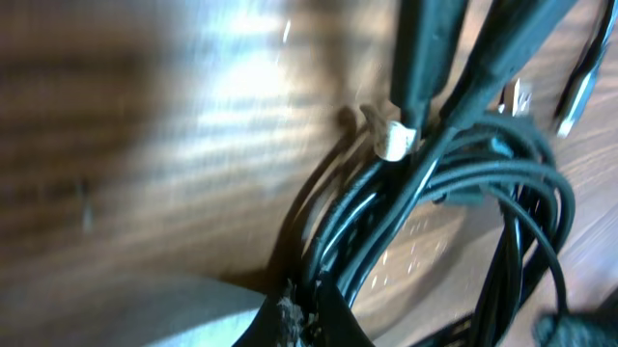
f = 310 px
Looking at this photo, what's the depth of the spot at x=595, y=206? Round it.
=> Around 25 cm.
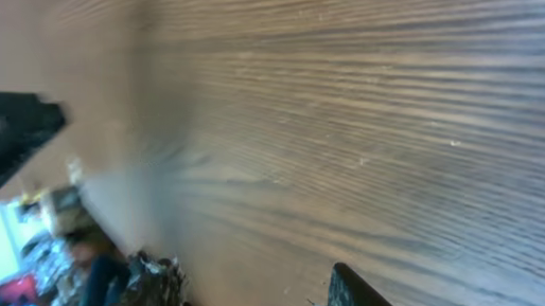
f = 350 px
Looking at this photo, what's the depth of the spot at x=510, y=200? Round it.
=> Around 12 cm.
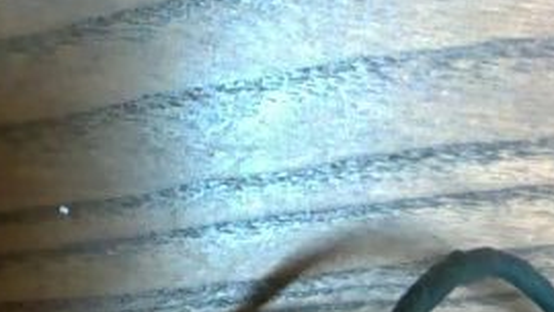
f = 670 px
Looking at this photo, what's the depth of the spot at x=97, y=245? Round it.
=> Around 9 cm.
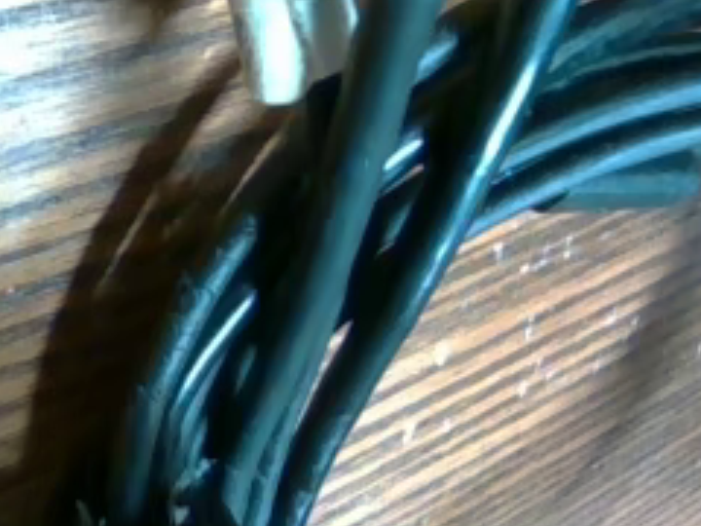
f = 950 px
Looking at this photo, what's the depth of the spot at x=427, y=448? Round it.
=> Around 13 cm.
